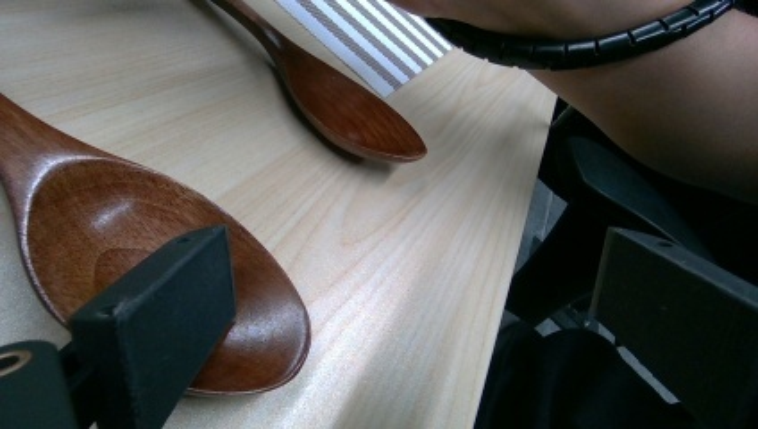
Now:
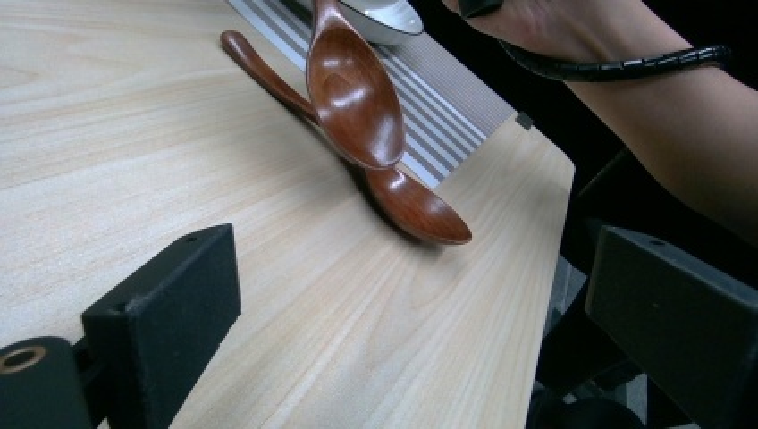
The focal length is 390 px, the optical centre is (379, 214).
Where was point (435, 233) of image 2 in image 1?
[380, 148]
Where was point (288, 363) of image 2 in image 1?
hidden
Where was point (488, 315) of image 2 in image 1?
[447, 249]
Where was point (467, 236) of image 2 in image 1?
[420, 152]
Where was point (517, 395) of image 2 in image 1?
[478, 344]
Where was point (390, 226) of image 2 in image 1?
[321, 141]
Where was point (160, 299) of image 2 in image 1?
on the gripper
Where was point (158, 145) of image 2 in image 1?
out of view
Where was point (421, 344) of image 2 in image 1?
[353, 289]
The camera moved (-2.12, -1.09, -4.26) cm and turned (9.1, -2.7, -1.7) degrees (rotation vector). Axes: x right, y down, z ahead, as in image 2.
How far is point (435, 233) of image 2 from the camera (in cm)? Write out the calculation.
In image 1: (380, 148)
Lens distortion: small
Without the rotation = (380, 148) rotated by (-9.1, 2.7, 1.7) degrees = (399, 211)
Disparity in x = 399 − 435 = -36 px
Pixels from centre = 399 − 379 = 20 px
Depth = (focal length × move right − pixels from centre × move ahead) / disparity = (390 × (-2.12) − 20 × (-4.26)) / (-36) = (-826.8 − (-85.2)) / (-36) = -741.6 / (-36) = 20.6 cm
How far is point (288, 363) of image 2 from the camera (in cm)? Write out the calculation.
In image 1: hidden, so can't triangulate
Depth ≈ 12.8 cm
